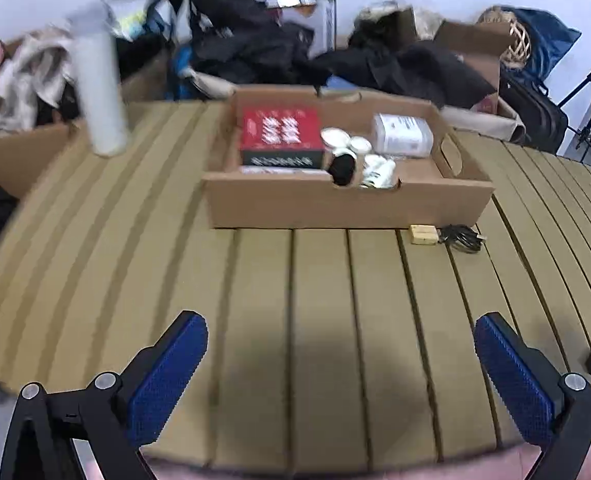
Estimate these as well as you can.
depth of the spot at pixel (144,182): 14.8in
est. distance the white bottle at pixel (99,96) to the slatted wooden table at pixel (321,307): 15.4in
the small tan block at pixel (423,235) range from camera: 12.9in
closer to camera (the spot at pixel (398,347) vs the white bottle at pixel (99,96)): The spot at pixel (398,347)
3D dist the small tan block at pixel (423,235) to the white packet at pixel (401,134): 6.3in
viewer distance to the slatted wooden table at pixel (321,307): 10.9in
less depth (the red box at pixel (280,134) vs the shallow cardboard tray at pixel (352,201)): The shallow cardboard tray
